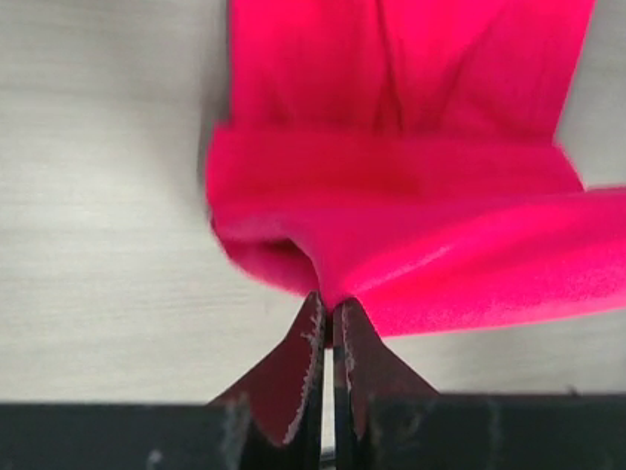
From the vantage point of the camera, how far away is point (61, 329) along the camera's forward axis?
0.298 m

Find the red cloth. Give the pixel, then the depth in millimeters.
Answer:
(420, 82), 311 millimeters

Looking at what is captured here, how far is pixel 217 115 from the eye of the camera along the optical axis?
283 millimetres

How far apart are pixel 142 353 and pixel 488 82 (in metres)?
0.244

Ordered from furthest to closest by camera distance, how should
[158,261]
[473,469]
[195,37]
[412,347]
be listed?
[412,347] > [158,261] > [195,37] > [473,469]

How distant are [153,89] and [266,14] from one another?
0.203 ft

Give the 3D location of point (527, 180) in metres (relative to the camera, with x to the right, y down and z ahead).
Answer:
(0.126, -0.032, 0.337)

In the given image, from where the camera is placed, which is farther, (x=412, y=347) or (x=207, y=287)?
(x=412, y=347)

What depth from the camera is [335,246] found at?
172mm

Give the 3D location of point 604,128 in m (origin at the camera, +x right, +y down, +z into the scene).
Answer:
(0.197, -0.072, 0.381)

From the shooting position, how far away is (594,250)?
188mm

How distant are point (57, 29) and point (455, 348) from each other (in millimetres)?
316

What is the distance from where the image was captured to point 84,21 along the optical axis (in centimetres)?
24.6

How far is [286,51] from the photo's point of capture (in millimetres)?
278

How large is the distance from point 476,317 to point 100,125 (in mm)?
184

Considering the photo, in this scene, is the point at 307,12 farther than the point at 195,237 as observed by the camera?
No

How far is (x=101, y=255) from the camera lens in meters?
0.290

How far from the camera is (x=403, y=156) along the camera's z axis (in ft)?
1.024
